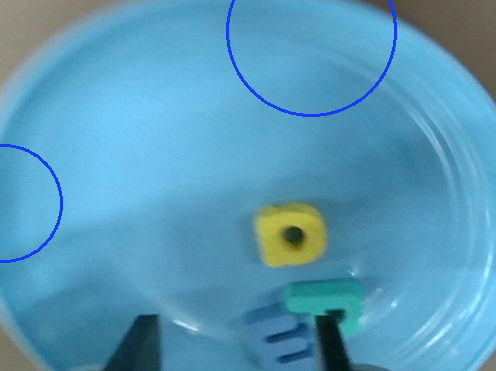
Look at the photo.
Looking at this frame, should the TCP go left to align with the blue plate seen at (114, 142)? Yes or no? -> Yes.
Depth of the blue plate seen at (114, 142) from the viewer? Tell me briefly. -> The depth is 16.8 centimeters.
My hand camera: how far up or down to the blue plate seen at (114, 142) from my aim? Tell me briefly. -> The blue plate seen at (114, 142) is 6.8 centimeters up.
